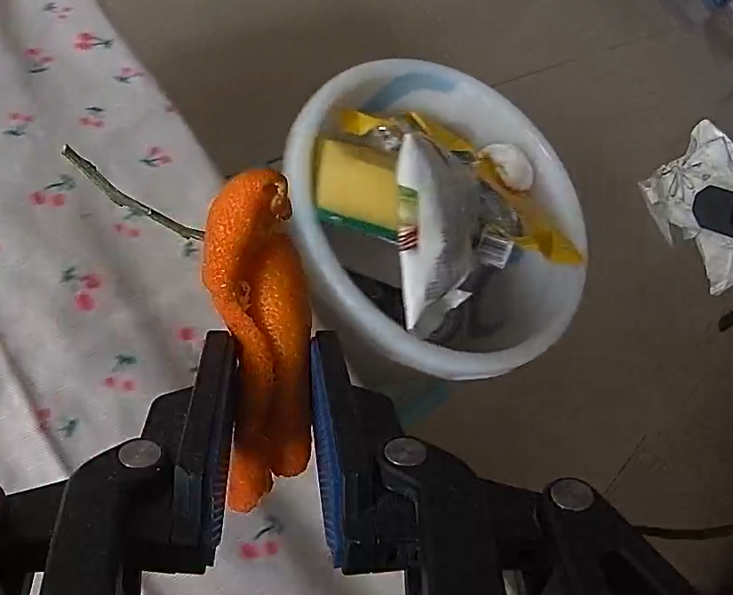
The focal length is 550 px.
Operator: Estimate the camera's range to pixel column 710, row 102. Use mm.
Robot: About 1503 mm from the camera.
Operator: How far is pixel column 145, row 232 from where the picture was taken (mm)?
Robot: Close to 218 mm.
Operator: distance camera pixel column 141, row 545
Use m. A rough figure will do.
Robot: Close to 0.07 m.
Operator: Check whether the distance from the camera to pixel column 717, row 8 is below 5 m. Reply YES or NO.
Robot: YES
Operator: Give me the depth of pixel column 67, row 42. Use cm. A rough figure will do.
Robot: Depth: 23 cm.
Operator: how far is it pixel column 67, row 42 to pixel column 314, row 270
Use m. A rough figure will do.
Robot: Estimated: 0.18 m.
